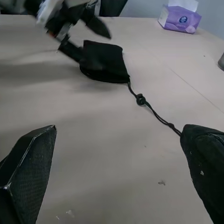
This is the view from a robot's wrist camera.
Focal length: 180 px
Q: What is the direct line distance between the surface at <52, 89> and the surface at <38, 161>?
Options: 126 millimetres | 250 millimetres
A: 250 millimetres
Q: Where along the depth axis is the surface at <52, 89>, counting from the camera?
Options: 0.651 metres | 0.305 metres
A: 0.305 metres
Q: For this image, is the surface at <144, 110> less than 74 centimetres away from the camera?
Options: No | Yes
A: Yes
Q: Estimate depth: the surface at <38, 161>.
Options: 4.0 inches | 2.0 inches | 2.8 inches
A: 2.8 inches
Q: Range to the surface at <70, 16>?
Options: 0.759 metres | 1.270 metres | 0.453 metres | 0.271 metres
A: 0.271 metres
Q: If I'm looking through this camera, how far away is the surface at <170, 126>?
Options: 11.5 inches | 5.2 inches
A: 11.5 inches
